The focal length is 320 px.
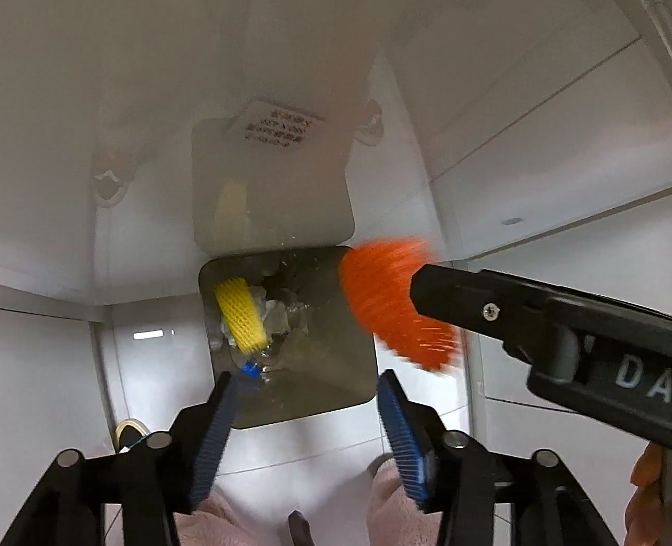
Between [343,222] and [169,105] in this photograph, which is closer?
[169,105]

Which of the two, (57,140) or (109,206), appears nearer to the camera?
(57,140)

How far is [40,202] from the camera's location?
12.9 centimetres

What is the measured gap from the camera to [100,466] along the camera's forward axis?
0.181 feet

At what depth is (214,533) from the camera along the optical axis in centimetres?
30.8

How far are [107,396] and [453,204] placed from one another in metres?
0.745

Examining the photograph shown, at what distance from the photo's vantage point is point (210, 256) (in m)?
0.360

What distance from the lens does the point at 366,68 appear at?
0.356 feet

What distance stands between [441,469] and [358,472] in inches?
30.54

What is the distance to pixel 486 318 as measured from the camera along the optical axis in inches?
3.62

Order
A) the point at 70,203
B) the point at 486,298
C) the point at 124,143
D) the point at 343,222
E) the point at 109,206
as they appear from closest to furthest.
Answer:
the point at 486,298, the point at 124,143, the point at 70,203, the point at 109,206, the point at 343,222

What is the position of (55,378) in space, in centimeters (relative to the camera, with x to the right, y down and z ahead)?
(-41.5, 15.0, 32.4)

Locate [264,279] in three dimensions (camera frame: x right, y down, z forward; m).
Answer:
(-0.085, 0.007, 0.377)

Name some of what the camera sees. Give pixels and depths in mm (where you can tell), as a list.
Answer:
- small blue cap (250, 370)
- square metal bin (336, 379): 386 mm
- glossy white wall (47, 117)
- yellow foam net sleeve (242, 316)
- white tiled floor (160, 387): 590 mm

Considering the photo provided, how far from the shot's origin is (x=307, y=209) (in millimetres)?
267

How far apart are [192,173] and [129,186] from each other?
0.130 ft

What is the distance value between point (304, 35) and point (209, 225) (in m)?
0.198

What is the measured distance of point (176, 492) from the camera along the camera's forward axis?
54 millimetres
